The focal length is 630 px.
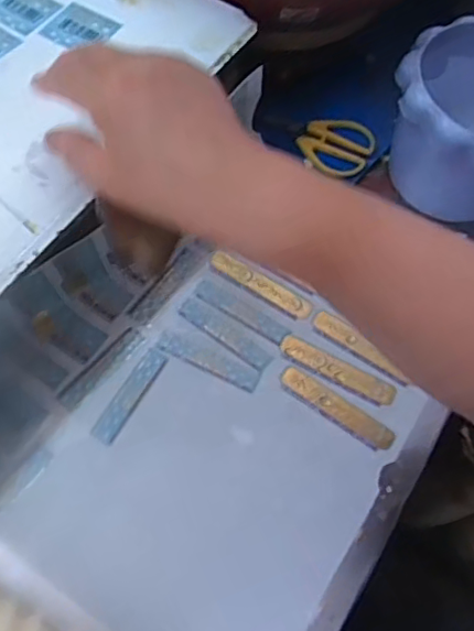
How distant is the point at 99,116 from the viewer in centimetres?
32.1

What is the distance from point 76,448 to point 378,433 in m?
0.224

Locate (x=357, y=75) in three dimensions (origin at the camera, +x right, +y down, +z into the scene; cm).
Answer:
(11.5, -23.8, 66.1)

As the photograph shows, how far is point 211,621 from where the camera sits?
41.3 centimetres

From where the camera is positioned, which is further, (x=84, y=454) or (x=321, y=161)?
(x=321, y=161)

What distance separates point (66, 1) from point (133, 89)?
8.62 inches

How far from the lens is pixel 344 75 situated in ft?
2.151

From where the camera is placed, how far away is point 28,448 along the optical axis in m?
0.434

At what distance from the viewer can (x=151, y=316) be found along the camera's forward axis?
0.500 metres

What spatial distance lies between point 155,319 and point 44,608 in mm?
225

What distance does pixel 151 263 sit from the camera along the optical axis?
1.235ft

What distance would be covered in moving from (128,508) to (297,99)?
0.420 meters

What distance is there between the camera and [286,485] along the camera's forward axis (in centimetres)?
45.2

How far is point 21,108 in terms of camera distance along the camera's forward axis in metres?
0.416

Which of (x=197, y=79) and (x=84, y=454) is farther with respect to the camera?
(x=84, y=454)

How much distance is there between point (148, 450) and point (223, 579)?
10.2 centimetres

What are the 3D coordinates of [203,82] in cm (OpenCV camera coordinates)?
(-2.0, -12.1, 33.4)

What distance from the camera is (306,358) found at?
506mm

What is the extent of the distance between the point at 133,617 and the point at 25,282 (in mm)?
253

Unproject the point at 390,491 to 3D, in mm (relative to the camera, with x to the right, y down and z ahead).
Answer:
(107, 127, 463)

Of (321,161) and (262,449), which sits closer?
(262,449)

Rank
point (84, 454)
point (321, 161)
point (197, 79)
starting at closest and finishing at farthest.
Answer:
point (197, 79), point (84, 454), point (321, 161)

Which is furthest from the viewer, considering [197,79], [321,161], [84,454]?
[321,161]
